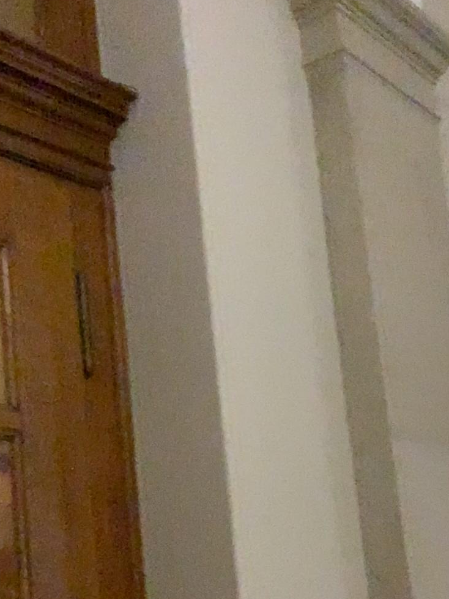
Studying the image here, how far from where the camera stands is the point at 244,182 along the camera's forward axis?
2249mm

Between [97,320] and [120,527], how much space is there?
1.46ft

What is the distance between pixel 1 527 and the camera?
10.1 ft

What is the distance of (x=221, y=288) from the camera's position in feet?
6.81

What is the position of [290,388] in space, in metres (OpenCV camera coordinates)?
(0.15, 0.20, 2.20)

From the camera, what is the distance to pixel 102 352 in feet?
6.94

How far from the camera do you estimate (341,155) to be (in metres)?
2.48

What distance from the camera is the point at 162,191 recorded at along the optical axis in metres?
2.14

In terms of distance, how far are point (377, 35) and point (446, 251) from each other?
0.63 metres

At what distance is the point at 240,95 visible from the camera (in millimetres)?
2320

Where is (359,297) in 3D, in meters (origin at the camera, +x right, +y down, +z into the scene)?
(0.33, -0.01, 2.37)

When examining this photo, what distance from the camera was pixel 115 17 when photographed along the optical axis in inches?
91.0

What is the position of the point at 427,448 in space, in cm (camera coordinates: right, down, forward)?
(51, 37, 240)

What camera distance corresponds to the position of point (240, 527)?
191cm
